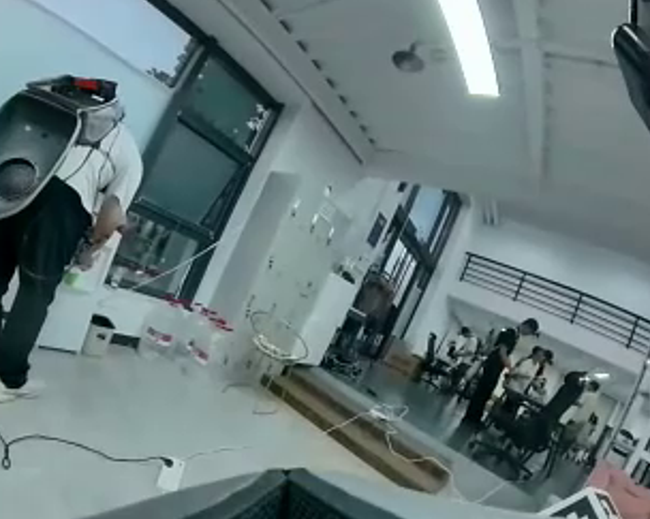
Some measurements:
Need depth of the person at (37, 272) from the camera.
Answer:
The person at (37, 272) sits about 1.00 meters away.
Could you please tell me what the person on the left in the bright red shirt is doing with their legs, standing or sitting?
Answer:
The person on the left is standing, but their shirt is white, not bright red.
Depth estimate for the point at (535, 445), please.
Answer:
It's about 2.55 meters away.
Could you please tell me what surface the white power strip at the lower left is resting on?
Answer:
The floor
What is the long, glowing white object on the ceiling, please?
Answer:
A ceiling light
